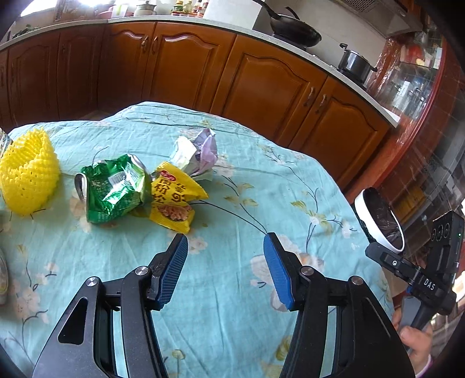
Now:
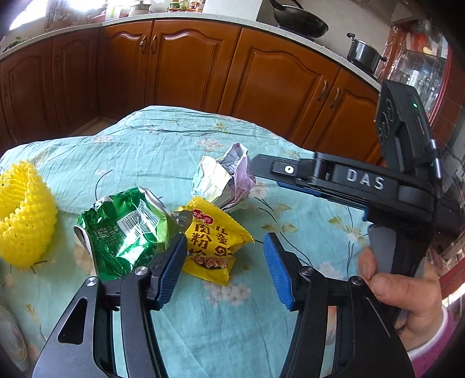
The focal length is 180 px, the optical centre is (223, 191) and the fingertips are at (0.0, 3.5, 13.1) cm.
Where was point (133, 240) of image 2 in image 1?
[118, 190]
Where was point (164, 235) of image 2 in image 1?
[141, 186]
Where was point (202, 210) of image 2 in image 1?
[167, 171]
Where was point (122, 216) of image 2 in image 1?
[112, 174]
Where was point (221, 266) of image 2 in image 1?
[183, 218]
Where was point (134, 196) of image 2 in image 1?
[123, 161]
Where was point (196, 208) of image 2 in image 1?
[163, 169]
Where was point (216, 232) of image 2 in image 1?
[176, 185]
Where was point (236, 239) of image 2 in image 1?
[192, 192]
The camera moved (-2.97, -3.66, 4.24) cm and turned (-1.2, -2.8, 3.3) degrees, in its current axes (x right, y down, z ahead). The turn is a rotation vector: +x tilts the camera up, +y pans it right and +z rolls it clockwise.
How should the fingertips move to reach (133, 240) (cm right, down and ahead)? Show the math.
Match in image 1: (118, 190)
Lens distortion: too large to triangulate
Estimated depth ≈ 12.2 cm
Right of the camera ≈ -6.9 cm
Down from the camera ≈ 3.8 cm
Offset = (right, down, depth) − fingertips = (-6.9, 3.8, 12.2) − (0.0, 3.5, 13.1) = (-6.9, 0.3, -0.9) cm
Would closing now pinch that exact spot? no
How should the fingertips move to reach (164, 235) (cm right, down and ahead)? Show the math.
Match in image 1: (141, 186)
Lens distortion: small
Without the rotation = (141, 186) rotated by (1.2, 2.8, -3.3) degrees = (151, 187)
Shift in y = 187 − 235 = -48 px
Pixels from centre = 187 − 191 = -4 px
Depth = (focal length × move down − pixels from centre × move ahead) ÷ shift = (180 × (-3.66) − (-4) × 4.24) ÷ (-48) = (-658.8 − (-16.96)) ÷ (-48) = -641.84 ÷ (-48) = 13.4 cm
Right of the camera ≈ -4.7 cm
Down from the camera ≈ 3.5 cm
Offset = (right, down, depth) − fingertips = (-4.7, 3.5, 13.4) − (0.0, 3.5, 13.1) = (-4.7, 0.0, 0.3) cm
Would closing now pinch that exact spot? maybe
